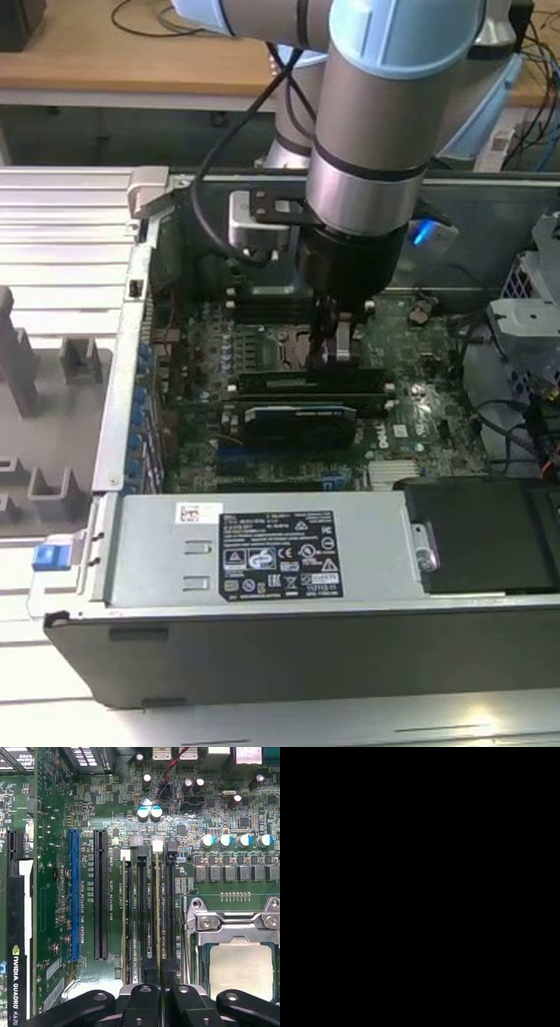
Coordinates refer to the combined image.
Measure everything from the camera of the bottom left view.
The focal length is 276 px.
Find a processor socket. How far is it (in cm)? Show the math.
Position in the image: (240, 953)
Endpoints: (209, 968), (272, 969)
Size in pixels = √((272 - 209)² + (969 - 968)²) = 63 px
Physical size ≈ 4.3 cm
Distance = focal length × physical size / size in pixels = 276 × 4.3 / 63 = 18.8 cm
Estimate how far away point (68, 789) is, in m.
0.181
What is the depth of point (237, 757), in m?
0.172
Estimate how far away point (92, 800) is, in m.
0.199
